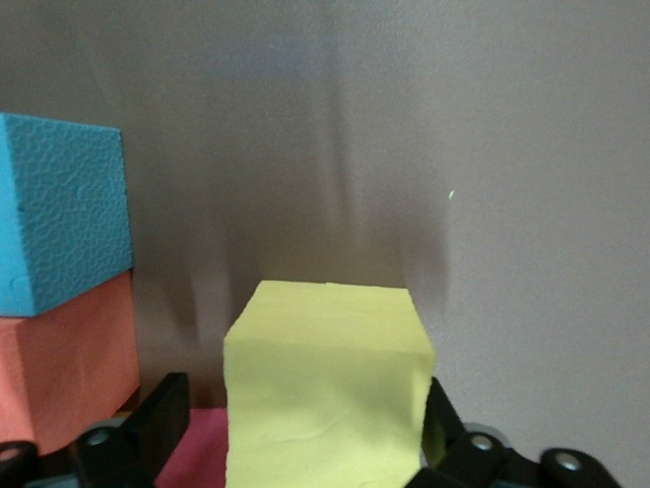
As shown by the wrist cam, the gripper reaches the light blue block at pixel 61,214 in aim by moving up.
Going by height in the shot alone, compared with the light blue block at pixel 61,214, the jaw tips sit lower.
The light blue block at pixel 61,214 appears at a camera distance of 126 mm.
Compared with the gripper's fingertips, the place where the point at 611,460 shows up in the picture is lower.
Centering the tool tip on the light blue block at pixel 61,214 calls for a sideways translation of 76 mm left.
